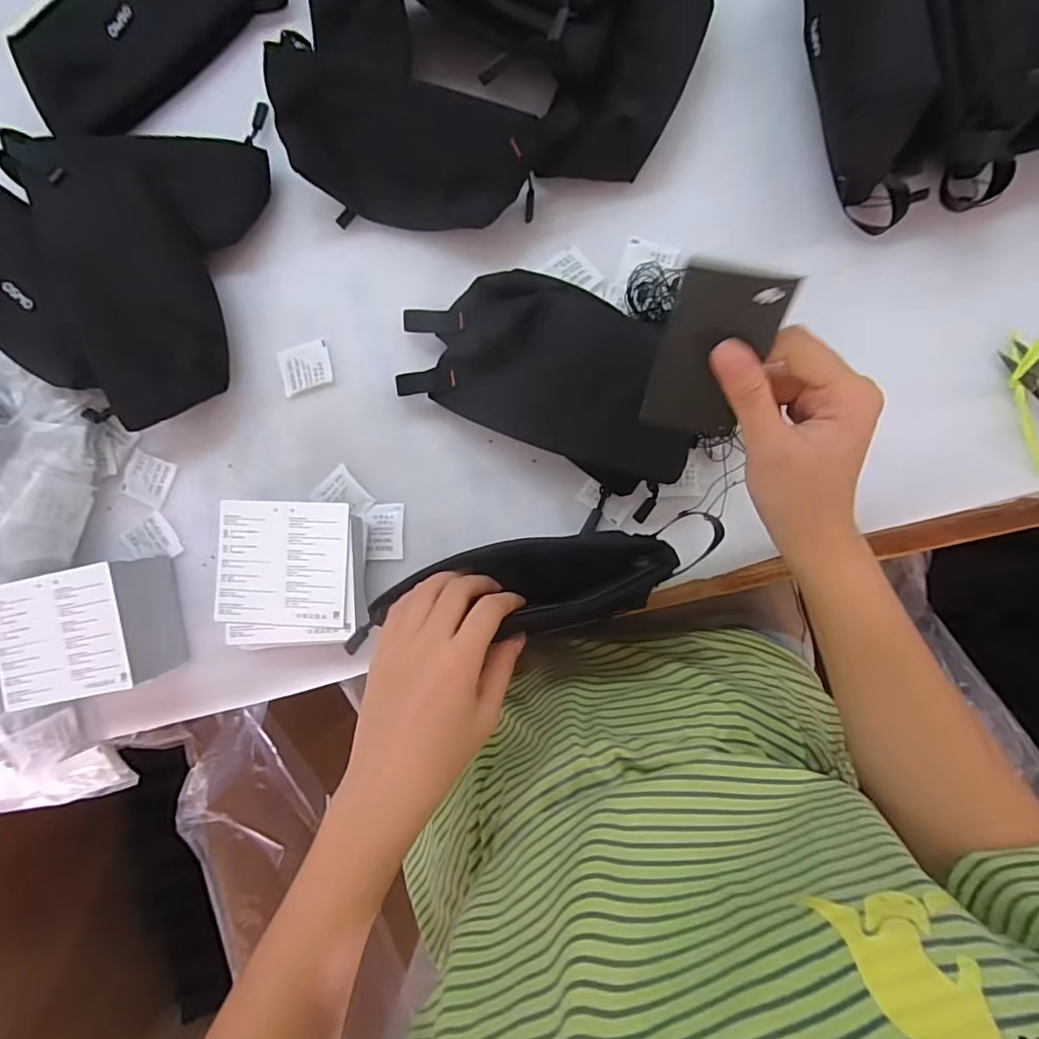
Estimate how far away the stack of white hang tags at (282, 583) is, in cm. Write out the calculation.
Edges: (216, 574), (363, 574)
Actual size: about 11.1 cm
Size in pixels = 363 - 216 = 147 px
Focal length: about 540 px
Depth = focal length * actual size / size in pixels = 540 * 11.1 / 147 = 40.8 cm
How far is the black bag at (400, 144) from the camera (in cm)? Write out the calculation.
Edges: (265, 86), (529, 175)
Actual size: about 20.7 cm
Size in pixels = sqrt((529 - 265)^2 + (175 - 86)^2) = 279 px
Depth = focal length * actual size / size in pixels = 540 * 20.7 / 279 = 40.1 cm
